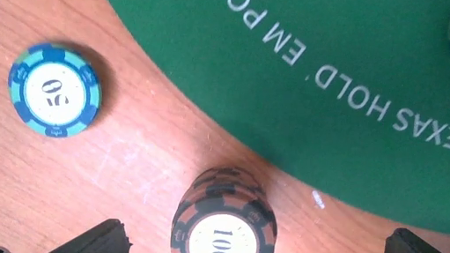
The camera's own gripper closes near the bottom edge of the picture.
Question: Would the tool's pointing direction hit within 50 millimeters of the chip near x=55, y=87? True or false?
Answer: False.

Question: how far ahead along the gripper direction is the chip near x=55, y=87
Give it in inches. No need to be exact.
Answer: 3 inches.

